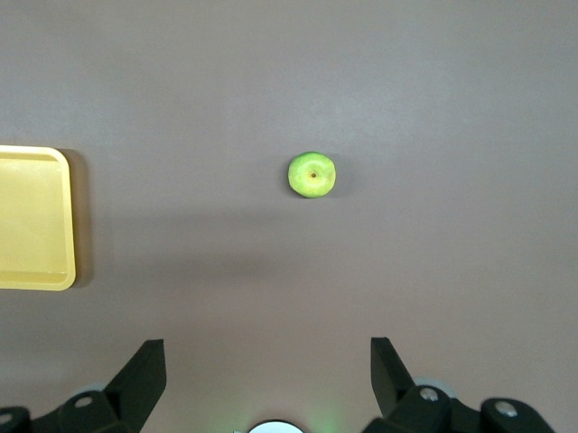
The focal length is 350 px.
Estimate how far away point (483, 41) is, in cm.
58.5
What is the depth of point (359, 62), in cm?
59.6
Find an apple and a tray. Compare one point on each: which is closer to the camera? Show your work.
Apple: pixel (312, 170), depth ~ 56.8 cm
Tray: pixel (37, 243), depth ~ 65.8 cm
Compare the depths: 56.8 < 65.8
Answer: apple
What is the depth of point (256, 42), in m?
0.595
